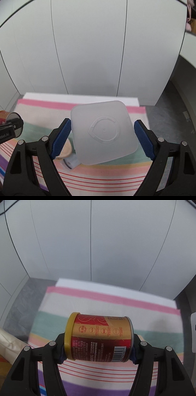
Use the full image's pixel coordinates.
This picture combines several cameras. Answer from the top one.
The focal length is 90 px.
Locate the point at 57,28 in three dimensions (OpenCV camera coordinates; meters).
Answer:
(-0.271, -0.443, 0.433)

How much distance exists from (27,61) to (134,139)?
94.7cm

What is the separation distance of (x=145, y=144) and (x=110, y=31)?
0.565 m

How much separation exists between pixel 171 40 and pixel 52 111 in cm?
77.9

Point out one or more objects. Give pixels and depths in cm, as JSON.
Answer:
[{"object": "striped cloth", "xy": [101, 173], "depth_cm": 17.5}, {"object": "translucent square plastic box", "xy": [104, 132], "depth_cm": 13.3}]

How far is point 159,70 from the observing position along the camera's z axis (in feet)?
1.864

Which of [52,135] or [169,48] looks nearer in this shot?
[52,135]

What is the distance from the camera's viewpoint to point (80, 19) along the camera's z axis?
39.3 cm

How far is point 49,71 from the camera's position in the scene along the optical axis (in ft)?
2.264

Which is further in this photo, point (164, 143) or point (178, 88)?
point (178, 88)

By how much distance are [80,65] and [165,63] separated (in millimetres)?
636

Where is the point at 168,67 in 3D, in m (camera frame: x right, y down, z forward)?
(0.535, -0.227, 0.532)

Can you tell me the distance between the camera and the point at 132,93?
77.3 centimetres

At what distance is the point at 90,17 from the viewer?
14.88 inches

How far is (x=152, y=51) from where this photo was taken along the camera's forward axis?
48.0 centimetres

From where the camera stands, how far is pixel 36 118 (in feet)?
0.935

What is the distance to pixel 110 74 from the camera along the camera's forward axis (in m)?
0.668

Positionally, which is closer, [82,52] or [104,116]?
[104,116]
